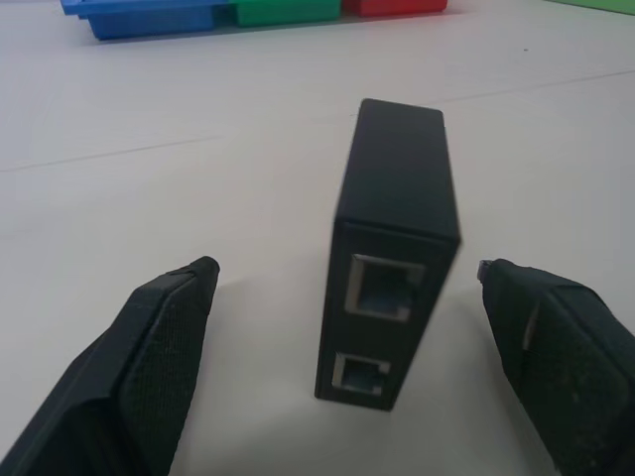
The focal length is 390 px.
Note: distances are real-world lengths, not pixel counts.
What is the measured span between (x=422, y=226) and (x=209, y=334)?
0.07 meters

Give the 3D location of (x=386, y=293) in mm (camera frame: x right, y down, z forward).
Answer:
(12, 9, 69)

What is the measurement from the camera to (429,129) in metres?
0.09

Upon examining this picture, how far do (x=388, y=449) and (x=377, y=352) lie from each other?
0.03 metres

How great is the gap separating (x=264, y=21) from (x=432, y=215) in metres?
0.38

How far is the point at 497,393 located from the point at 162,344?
7.6 cm

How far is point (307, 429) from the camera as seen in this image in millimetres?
89

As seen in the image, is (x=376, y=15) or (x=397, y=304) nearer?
(x=397, y=304)

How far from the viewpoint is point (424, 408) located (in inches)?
3.63

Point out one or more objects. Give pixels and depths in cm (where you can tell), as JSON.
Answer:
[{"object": "table", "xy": [148, 198]}, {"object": "small black box", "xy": [393, 258], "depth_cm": 6.5}]

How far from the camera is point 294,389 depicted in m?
0.10

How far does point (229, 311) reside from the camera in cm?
11.0

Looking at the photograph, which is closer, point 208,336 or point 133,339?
point 133,339

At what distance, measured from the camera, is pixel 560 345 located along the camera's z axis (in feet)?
0.21

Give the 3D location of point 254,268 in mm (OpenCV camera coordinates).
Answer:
(-20, 9, 124)

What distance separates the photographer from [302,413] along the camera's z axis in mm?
91

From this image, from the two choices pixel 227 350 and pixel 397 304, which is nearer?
pixel 397 304

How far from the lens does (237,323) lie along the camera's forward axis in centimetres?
10.7
